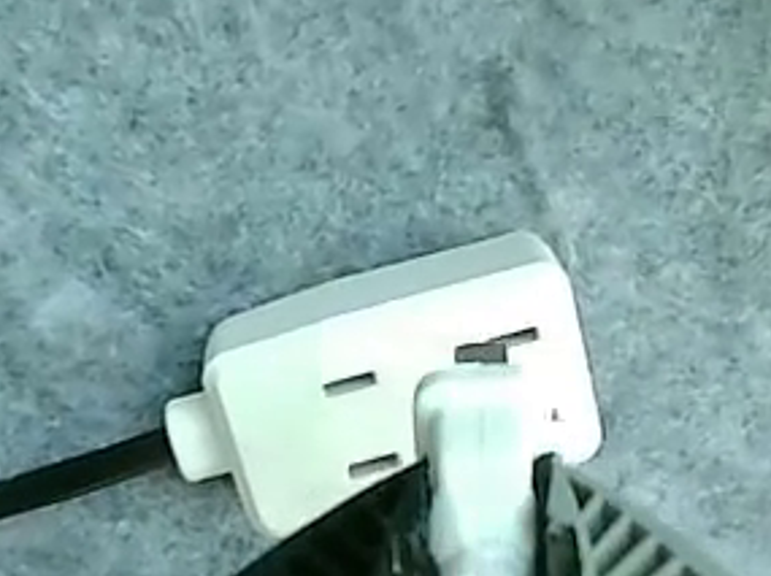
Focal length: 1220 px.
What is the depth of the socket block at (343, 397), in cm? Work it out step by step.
Actual size ~ 5.8 cm
Opposite edges: (170, 440), (582, 338)
Apparent size = sqrt((582 - 170)**2 + (440 - 338)**2) = 424 px
Depth = focal length * actual size / apparent size = 1220 * 5.8 / 424 = 16.7 cm
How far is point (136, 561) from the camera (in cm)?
17.9
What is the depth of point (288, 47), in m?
0.16
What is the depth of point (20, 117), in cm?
15.8
